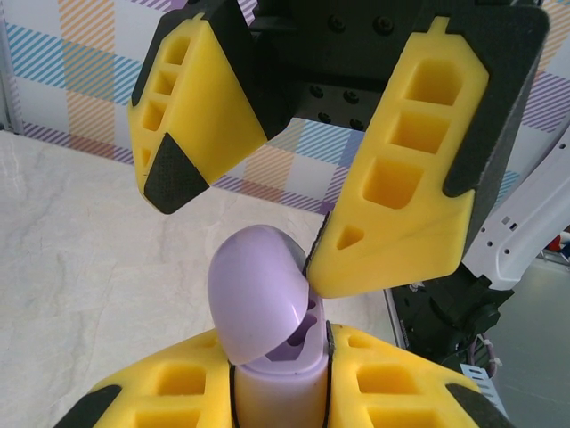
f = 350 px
<question>Before I do anything, I need to know how wide the lid at (258, 285) is. (Unit: cm)</question>
<answer>roughly 2 centimetres</answer>
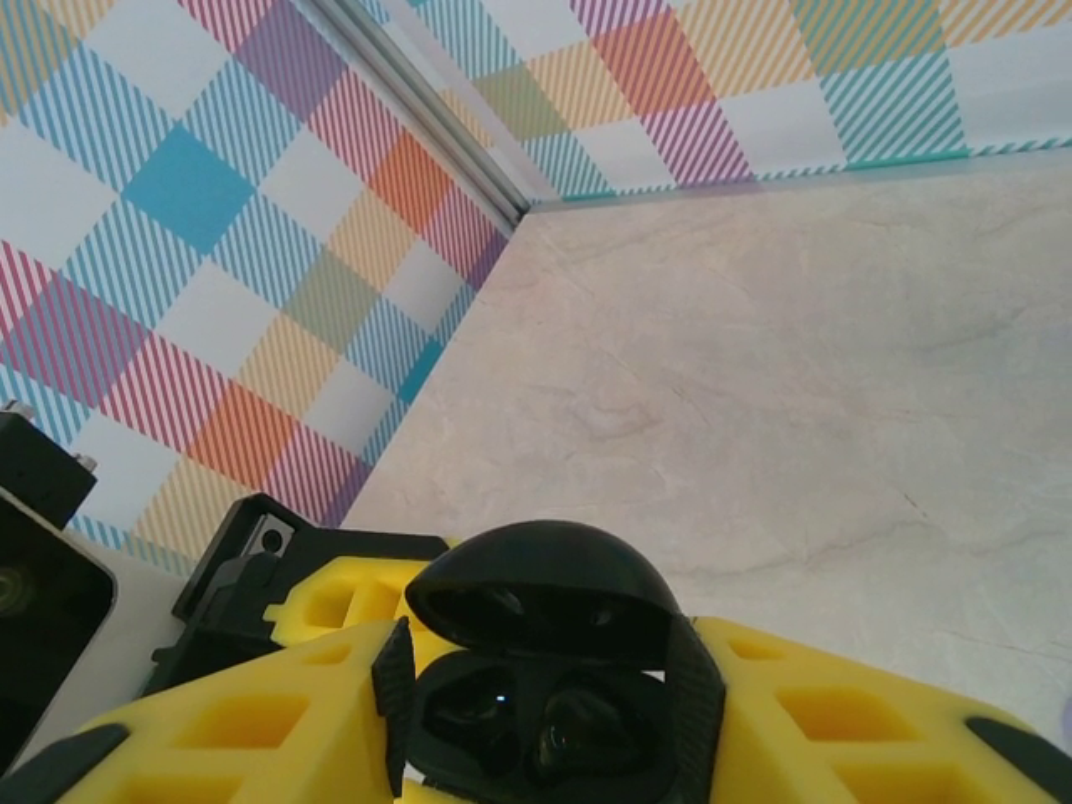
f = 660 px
<question>Before I do anything, I need to know how wide the case lid at (545, 587) is. (Unit: cm)</question>
<answer>roughly 2 centimetres</answer>
